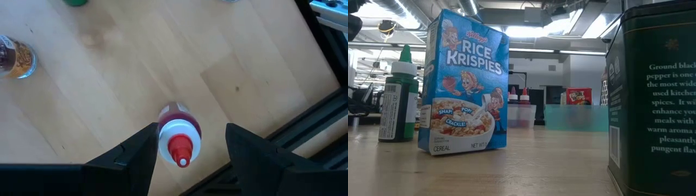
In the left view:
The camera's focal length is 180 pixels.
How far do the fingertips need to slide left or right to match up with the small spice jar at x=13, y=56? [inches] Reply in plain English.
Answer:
Measured left/right from the fingertips, the small spice jar at x=13, y=56 sits 6.3 inches left.
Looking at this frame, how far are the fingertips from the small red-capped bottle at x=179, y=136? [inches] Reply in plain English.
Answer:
The straight-line distance between the gripper tips and the small red-capped bottle at x=179, y=136 is 0.4 inches.
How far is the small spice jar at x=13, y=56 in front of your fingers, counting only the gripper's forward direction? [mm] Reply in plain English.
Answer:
The remaining forward travel before the fingers are even with the small spice jar at x=13, y=56 is 68 millimetres.
